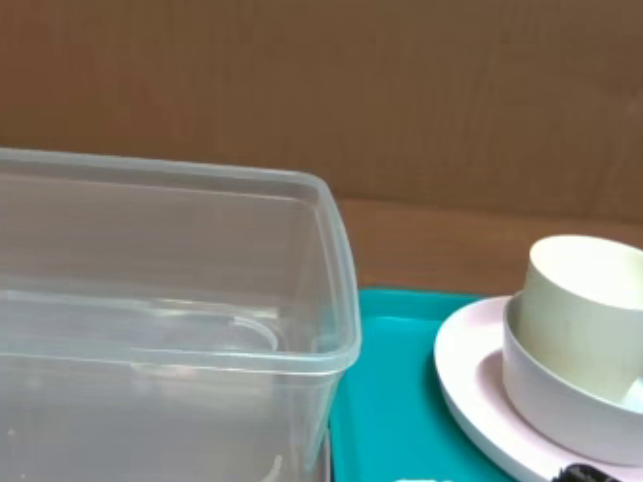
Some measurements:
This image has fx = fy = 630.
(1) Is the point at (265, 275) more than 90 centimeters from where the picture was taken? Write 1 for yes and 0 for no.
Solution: 0
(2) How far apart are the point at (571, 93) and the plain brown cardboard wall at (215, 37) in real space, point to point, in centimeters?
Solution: That's roughly 32.7 centimeters.
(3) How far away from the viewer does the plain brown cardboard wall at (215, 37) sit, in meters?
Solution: 0.565 meters or so.
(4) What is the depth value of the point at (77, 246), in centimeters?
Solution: The point at (77, 246) sits about 38.7 centimeters away.
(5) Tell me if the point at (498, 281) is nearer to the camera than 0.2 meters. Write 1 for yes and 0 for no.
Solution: 0
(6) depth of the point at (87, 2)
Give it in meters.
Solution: Roughly 0.550 meters from the viewpoint.
